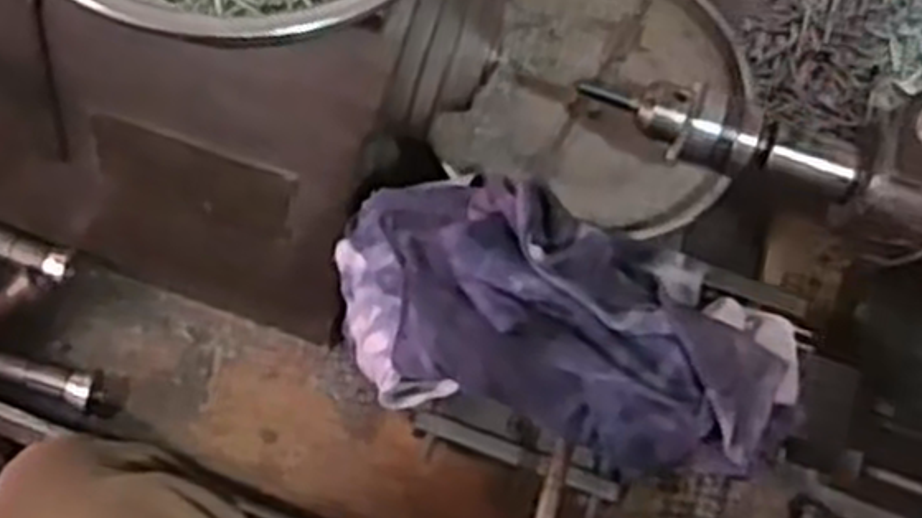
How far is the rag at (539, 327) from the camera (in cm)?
46.0
